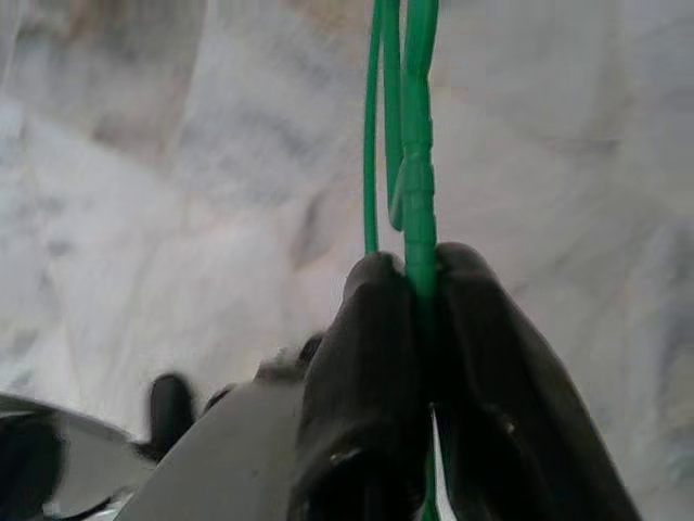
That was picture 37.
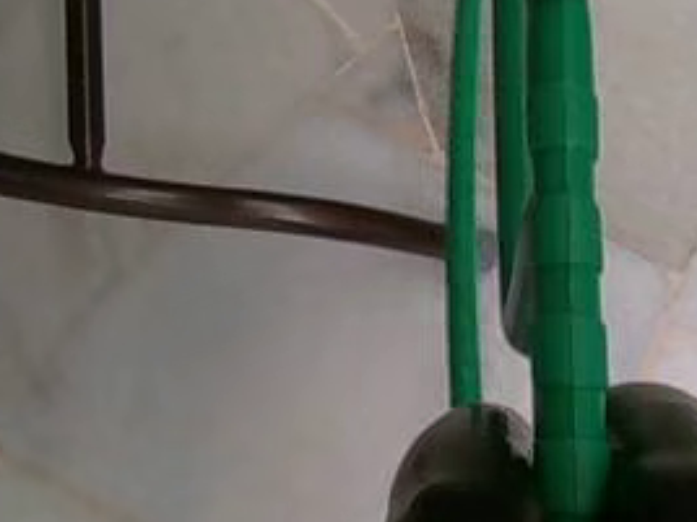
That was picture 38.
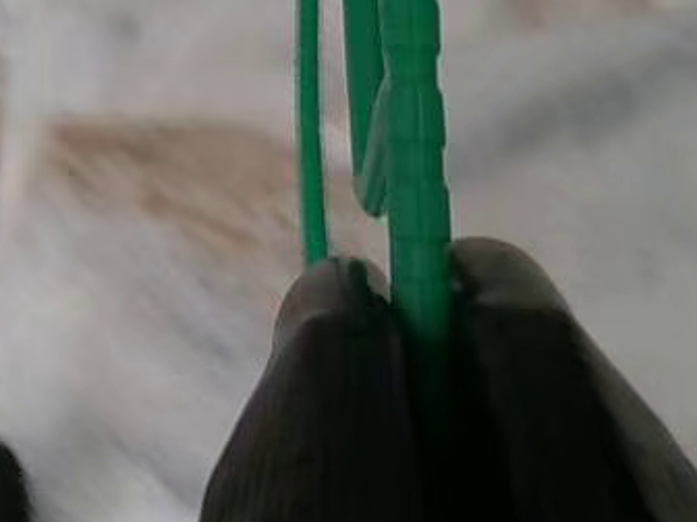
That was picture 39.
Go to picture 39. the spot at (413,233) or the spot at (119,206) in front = spot at (413,233)
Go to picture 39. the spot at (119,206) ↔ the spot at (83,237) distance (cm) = 4
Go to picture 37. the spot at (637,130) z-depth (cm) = 81
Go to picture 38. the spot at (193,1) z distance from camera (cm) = 72
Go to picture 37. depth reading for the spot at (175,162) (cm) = 69
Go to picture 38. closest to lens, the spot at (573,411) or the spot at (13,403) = spot at (573,411)
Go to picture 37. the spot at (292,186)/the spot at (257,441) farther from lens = spot at (292,186)
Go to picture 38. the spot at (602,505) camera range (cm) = 7
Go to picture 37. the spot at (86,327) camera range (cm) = 69
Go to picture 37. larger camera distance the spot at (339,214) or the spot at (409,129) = spot at (339,214)
